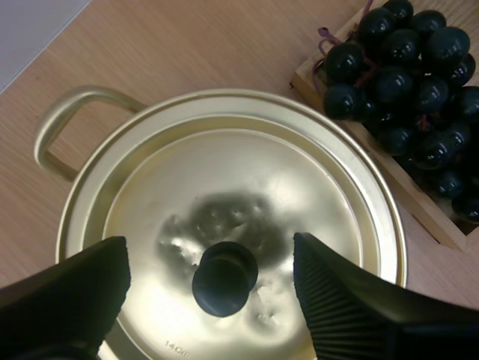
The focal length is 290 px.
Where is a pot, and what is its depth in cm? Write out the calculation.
Position in the image: (247, 168)
Opposite edges: (60, 223), (400, 223)
Size in the image = 400 − 60 = 340 px
Real size ≈ 16.5 cm
Distance = focal length × real size / size in the image = 290 × 16.5 / 340 = 14.1 cm
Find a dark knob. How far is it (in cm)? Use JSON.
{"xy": [225, 277], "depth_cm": 11.6}
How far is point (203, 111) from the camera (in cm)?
14.1
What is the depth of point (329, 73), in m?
0.162
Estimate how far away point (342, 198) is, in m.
0.144
